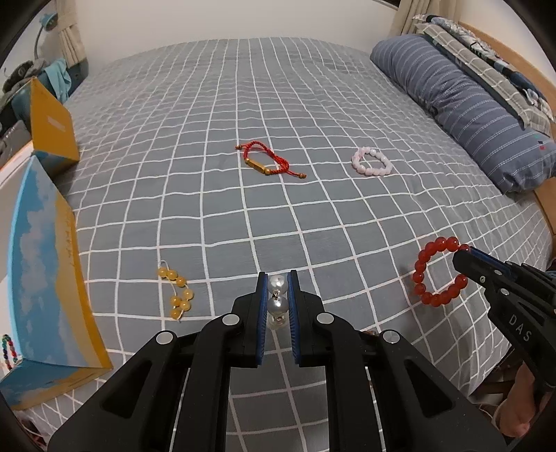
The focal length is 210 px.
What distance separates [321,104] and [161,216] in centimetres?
42.4

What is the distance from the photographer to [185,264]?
19.1 cm

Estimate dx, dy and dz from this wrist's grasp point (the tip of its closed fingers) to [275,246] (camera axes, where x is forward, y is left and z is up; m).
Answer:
(0.078, 0.001, 0.017)

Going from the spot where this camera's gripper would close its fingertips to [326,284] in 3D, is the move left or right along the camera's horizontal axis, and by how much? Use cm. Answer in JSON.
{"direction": "right", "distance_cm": 4.8}

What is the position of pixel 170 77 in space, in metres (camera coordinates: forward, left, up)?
(0.507, 0.345, 0.493)

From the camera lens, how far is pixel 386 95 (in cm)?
56.1

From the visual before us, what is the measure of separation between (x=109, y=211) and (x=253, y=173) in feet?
0.65

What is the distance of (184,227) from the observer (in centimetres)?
21.2

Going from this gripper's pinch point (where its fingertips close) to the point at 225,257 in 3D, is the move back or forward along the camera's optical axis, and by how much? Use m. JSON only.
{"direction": "forward", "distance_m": 0.069}

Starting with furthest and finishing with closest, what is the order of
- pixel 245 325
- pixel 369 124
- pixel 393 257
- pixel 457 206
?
pixel 369 124
pixel 457 206
pixel 393 257
pixel 245 325

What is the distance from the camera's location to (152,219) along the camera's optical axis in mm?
211

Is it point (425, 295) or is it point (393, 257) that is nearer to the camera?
point (425, 295)

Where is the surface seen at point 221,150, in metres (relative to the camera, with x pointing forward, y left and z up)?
(0.289, 0.079, 0.112)

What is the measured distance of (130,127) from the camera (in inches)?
13.13

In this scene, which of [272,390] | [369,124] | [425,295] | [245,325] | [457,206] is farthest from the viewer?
[369,124]

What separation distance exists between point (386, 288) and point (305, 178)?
6.46 inches

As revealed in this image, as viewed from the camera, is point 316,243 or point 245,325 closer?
point 245,325

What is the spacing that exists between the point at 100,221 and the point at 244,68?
63.2 cm

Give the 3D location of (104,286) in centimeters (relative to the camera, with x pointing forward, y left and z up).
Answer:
(16.2, 17.8, -6.0)

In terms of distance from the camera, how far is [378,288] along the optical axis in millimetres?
194

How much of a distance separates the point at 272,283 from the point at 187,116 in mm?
381

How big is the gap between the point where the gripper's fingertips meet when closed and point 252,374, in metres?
0.09

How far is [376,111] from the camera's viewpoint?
18.00 inches

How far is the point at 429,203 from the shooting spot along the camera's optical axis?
0.27 metres

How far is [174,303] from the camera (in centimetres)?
16.8

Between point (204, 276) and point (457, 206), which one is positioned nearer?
point (204, 276)

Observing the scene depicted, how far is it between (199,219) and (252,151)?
13.4 centimetres
